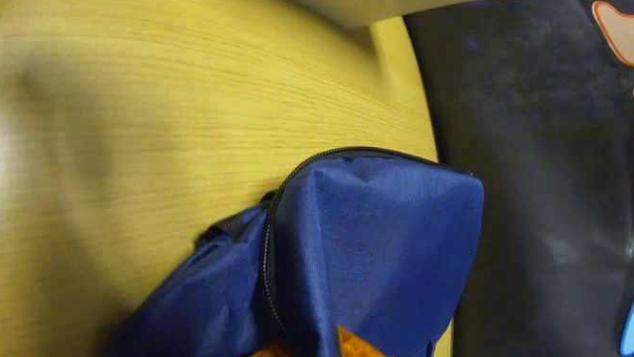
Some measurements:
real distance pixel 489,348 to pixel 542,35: 61.7 cm
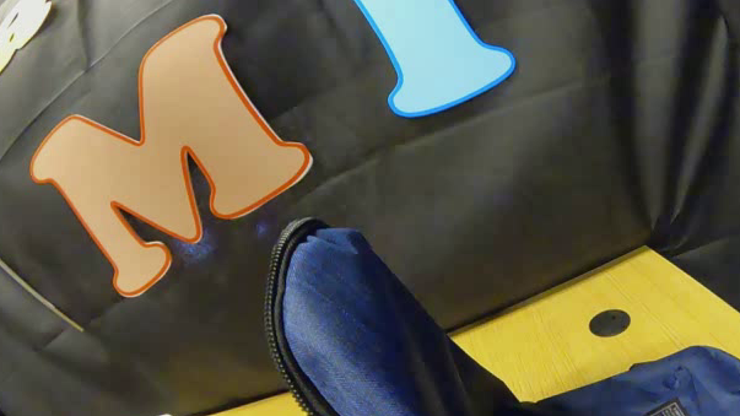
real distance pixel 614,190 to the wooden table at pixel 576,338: 22.7 cm
